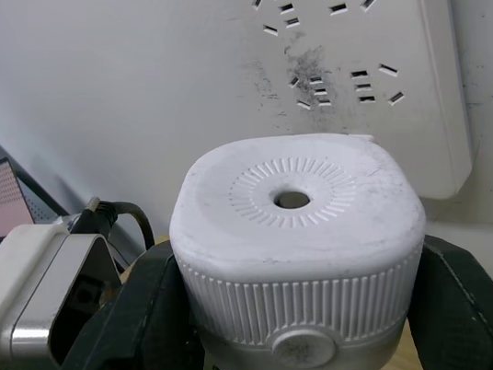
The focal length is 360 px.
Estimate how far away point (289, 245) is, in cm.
6.9
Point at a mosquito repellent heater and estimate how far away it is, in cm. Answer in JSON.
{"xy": [295, 252], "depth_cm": 6.7}
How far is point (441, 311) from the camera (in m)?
0.074
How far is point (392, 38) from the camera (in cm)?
13.1
